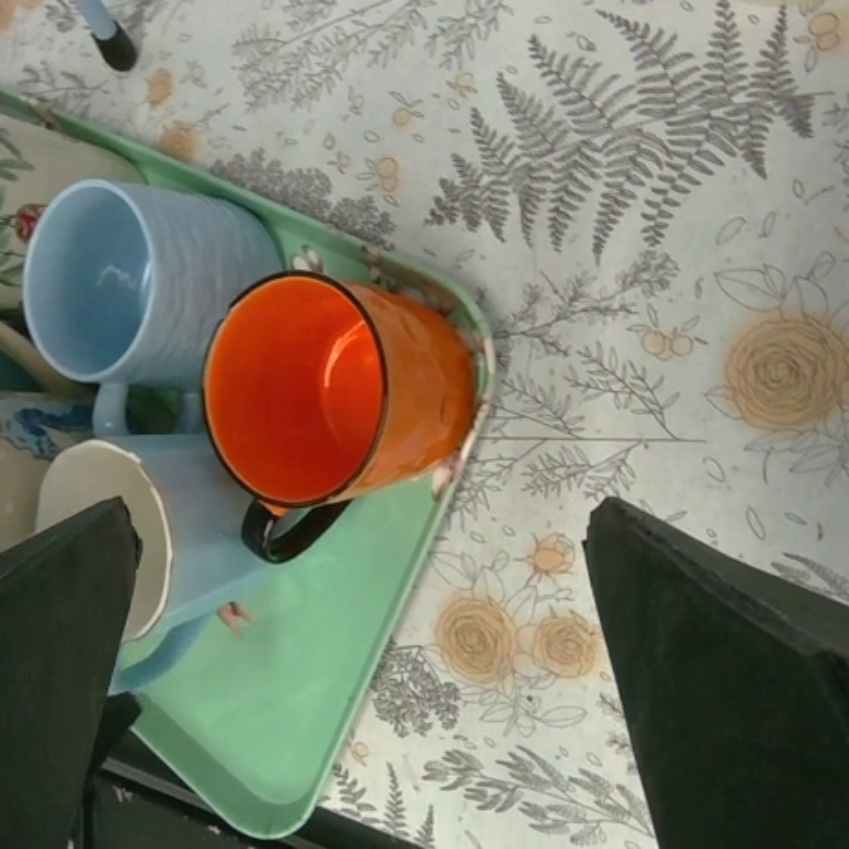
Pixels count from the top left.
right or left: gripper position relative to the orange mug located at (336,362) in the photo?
Right
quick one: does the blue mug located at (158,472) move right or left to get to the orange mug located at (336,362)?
Right
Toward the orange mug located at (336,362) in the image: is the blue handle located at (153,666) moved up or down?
Up
